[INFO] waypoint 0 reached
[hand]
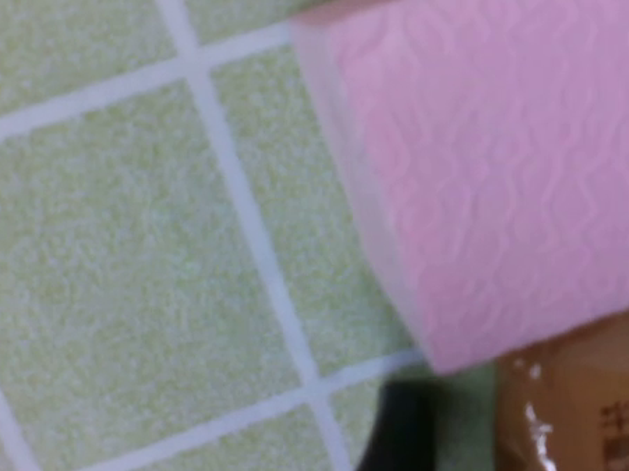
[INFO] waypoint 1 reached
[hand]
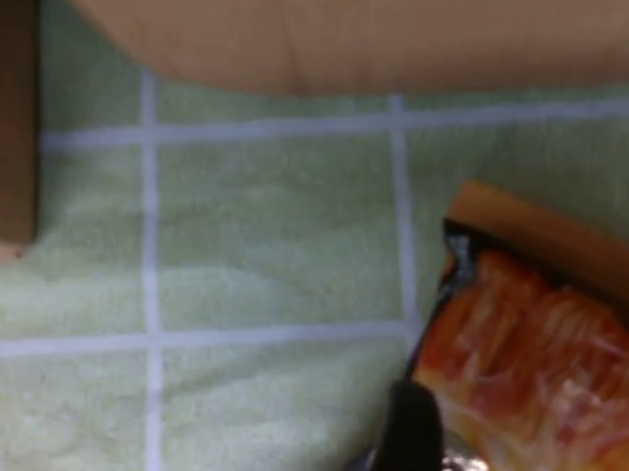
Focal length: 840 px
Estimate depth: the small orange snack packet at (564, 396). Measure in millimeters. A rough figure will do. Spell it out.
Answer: one hundred forty millimetres
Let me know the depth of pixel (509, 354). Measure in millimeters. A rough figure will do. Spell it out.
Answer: one hundred forty-three millimetres
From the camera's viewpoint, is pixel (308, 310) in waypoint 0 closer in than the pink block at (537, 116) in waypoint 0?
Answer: no
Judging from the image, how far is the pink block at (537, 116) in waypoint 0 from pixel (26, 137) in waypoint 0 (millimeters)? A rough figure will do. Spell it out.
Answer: sixty-two millimetres
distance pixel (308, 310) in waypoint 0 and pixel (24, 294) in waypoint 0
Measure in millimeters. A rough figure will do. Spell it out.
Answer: thirty-seven millimetres
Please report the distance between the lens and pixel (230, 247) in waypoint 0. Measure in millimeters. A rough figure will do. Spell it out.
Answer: one hundred twelve millimetres
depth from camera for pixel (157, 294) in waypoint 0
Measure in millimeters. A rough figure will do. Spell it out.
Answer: one hundred thirteen millimetres
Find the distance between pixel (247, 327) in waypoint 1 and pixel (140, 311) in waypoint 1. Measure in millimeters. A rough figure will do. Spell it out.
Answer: twenty-two millimetres
